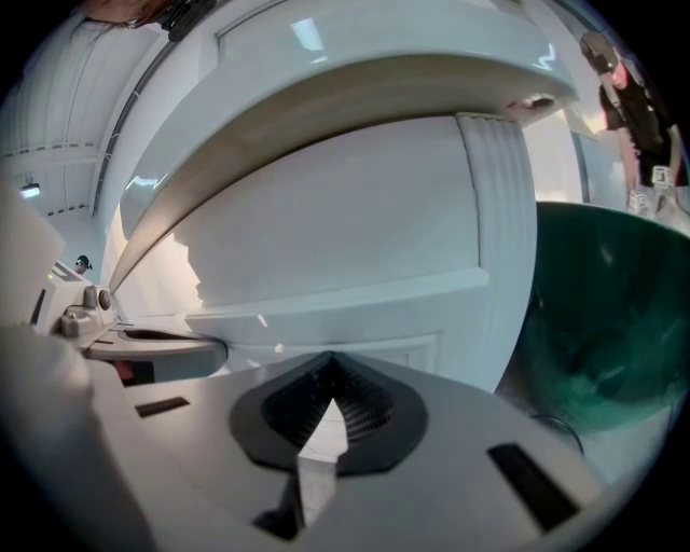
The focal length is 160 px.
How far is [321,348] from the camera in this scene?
109 mm

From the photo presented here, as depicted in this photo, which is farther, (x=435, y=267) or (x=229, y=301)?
(x=229, y=301)

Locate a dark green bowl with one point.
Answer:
[615,314]

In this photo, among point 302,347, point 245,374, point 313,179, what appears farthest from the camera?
point 302,347

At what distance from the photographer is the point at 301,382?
7.4 centimetres

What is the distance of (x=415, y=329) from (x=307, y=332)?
72mm

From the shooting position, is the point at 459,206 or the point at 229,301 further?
the point at 229,301

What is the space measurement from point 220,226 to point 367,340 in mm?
136

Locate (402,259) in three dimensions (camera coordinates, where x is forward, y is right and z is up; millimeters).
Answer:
(95, 37, 9)

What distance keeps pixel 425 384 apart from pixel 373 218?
92 mm

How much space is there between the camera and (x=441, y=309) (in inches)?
3.61

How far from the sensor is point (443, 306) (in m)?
0.091

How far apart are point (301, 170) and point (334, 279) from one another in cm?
7.2

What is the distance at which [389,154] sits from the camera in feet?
0.260

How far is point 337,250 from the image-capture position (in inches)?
3.90

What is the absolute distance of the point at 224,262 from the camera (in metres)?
0.112

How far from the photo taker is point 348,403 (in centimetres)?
8.4

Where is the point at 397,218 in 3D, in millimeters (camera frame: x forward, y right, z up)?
(90, 33, 33)
